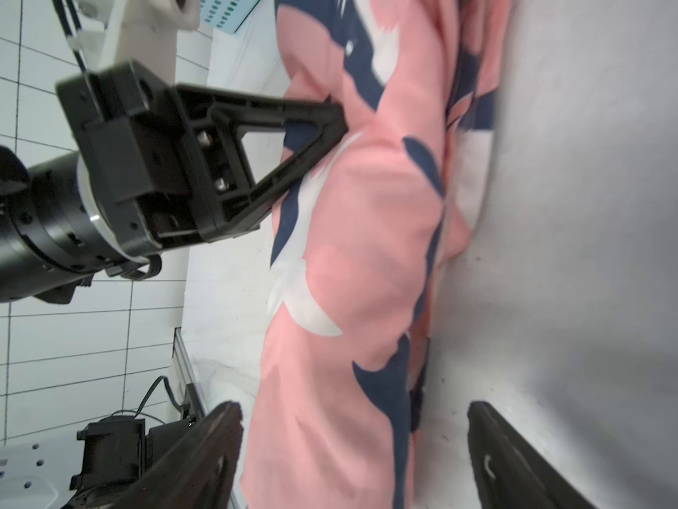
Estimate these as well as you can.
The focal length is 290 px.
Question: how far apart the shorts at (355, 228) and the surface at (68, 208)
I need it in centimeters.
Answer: 13.5 centimeters

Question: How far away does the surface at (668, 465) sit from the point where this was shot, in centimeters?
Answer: 7.1 centimeters

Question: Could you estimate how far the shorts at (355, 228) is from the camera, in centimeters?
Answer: 10.4 centimeters

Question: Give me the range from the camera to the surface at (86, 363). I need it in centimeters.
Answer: 60.6 centimeters

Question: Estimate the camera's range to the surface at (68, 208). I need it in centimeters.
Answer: 13.9 centimeters

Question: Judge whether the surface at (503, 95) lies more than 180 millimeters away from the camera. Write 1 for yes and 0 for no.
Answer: 0

